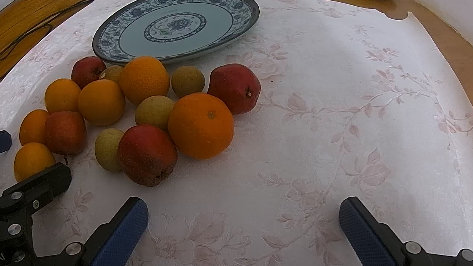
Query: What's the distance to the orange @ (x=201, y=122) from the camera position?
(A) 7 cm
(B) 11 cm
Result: (B) 11 cm
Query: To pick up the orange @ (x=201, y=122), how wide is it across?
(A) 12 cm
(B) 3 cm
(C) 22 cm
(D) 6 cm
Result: (B) 3 cm
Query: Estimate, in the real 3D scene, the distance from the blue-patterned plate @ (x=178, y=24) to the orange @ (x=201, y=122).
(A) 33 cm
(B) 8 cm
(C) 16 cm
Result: (C) 16 cm
